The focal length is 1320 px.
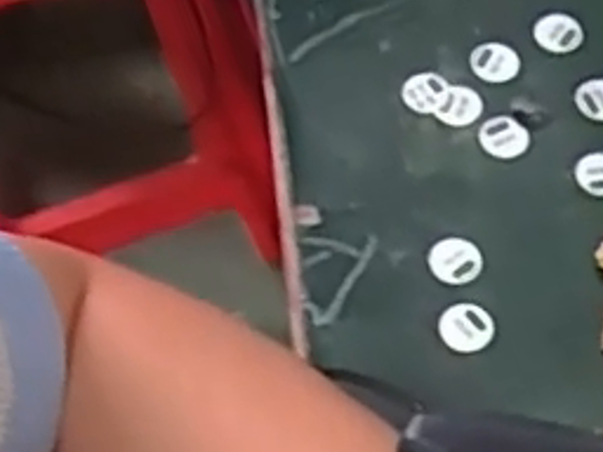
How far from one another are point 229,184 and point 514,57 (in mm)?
691

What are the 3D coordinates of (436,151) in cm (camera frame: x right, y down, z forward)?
(4.8, -2.7, 47.2)

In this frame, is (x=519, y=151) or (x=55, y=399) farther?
(x=519, y=151)

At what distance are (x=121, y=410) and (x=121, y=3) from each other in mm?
644

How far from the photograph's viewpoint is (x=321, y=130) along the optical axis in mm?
481

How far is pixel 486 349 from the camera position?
43.0 centimetres

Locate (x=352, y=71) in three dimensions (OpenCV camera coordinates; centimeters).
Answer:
(1.9, -5.7, 48.9)

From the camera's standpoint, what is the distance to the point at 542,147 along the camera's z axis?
0.467 m

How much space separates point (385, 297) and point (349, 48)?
10.5cm

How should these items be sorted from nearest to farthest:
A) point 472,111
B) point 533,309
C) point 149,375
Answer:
point 149,375
point 533,309
point 472,111

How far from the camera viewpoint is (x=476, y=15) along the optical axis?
19.38 inches

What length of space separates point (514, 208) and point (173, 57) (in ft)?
1.986

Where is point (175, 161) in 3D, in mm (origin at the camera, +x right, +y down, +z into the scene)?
(-106, -55, 1145)

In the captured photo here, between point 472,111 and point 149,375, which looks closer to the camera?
point 149,375

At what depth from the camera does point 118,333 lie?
37.8 cm

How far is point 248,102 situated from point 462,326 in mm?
641

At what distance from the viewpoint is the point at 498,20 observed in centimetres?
49.2

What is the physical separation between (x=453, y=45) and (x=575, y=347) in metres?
0.126

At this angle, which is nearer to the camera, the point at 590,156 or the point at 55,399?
the point at 55,399

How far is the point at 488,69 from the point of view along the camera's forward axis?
0.484 m

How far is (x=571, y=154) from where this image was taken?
463 millimetres

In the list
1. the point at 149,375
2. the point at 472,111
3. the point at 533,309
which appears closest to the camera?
the point at 149,375

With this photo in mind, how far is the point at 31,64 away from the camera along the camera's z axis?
1073 millimetres
